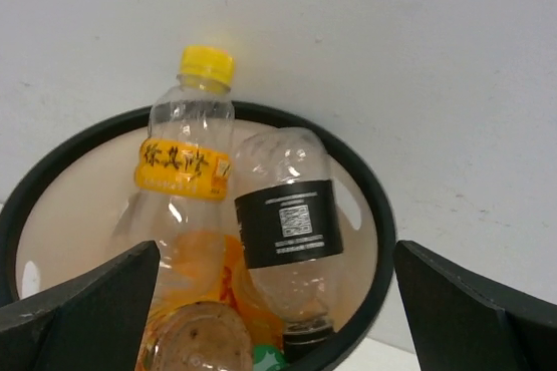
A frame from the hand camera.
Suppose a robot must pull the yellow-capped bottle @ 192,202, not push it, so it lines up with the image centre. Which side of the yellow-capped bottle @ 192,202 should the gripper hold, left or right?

Right

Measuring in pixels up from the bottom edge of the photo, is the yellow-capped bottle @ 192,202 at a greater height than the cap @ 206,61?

No

